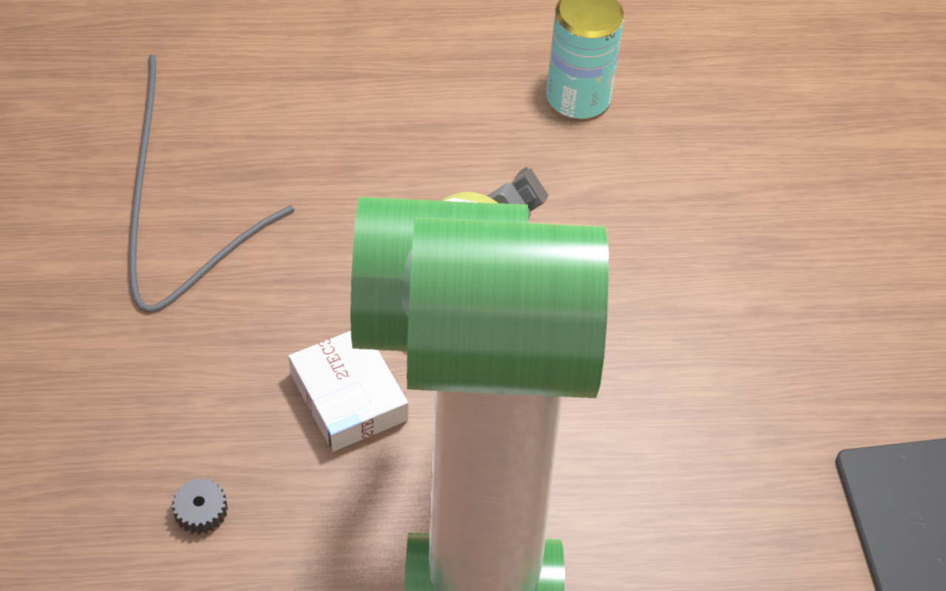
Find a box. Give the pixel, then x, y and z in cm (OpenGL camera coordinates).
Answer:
(347, 391), at (-10.7, -8.2, -134.2)

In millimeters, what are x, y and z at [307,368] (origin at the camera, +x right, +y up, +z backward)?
(-143, -63, -1354)

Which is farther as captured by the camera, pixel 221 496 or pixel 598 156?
pixel 598 156

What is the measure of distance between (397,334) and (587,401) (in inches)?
18.10

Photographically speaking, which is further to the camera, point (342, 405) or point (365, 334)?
point (342, 405)

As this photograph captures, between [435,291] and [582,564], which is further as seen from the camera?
[582,564]

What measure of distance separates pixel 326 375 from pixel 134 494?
189mm

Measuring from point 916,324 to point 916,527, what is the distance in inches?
8.61

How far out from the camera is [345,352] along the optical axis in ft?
4.48

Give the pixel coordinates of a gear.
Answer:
(202, 513)

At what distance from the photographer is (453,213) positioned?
3.126 feet

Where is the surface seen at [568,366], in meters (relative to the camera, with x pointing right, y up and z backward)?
(0.051, -0.038, -0.834)

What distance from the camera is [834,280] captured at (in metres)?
1.47

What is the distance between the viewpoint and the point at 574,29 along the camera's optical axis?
1480 mm

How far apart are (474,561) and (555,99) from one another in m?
0.70

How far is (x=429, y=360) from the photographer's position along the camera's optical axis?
0.83 meters

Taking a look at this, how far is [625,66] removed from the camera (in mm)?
1622

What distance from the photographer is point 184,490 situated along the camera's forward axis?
1.30 metres

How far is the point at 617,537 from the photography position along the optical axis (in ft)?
4.28
